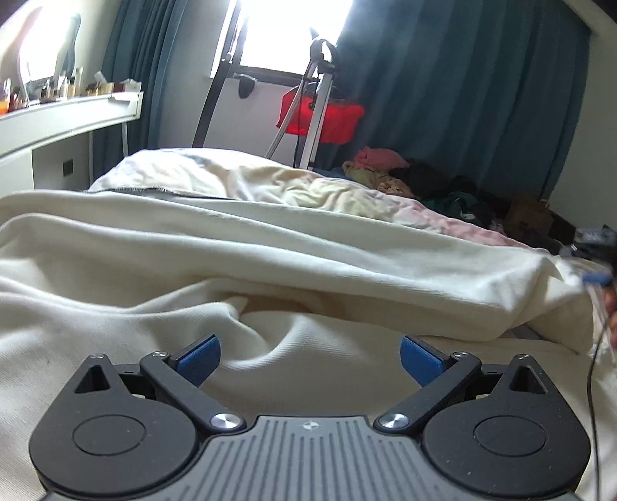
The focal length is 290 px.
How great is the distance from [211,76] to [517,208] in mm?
2060

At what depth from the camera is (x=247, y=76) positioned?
135.5cm

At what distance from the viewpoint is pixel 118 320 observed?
0.143 meters

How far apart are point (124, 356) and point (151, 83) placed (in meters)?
1.784

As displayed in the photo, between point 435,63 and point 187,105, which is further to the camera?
point 187,105

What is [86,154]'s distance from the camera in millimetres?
1297

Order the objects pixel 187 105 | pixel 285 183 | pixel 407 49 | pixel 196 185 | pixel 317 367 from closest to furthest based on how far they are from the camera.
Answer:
1. pixel 317 367
2. pixel 196 185
3. pixel 285 183
4. pixel 407 49
5. pixel 187 105

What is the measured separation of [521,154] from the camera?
55.73 inches

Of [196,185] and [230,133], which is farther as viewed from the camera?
[230,133]

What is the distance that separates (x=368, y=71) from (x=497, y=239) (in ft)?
3.965

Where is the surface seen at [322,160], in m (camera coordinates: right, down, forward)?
(0.056, -0.568, 1.412)

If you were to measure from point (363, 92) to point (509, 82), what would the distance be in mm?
972

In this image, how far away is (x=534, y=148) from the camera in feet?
4.532

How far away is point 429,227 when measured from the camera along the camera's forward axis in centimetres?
51.4

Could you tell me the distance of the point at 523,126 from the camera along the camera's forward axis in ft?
4.305

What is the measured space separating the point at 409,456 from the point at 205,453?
4.2cm

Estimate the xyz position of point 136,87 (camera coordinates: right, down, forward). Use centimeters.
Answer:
(-97.4, -102.3, 114.5)

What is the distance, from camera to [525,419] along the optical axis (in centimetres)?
5.0

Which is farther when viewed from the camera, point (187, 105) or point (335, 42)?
point (187, 105)

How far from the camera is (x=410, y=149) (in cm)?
150.4

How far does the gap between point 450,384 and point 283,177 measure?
0.481 m

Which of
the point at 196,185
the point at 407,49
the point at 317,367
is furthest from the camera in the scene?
the point at 407,49

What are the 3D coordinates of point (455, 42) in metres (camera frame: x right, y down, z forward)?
(0.826, -1.307, 1.107)
